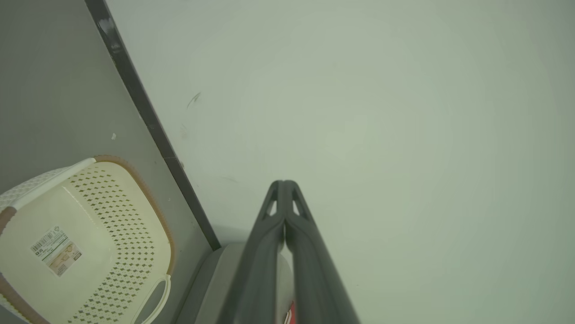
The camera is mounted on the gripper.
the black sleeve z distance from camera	Not in the image
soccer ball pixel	Not in view
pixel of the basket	(x=112, y=216)
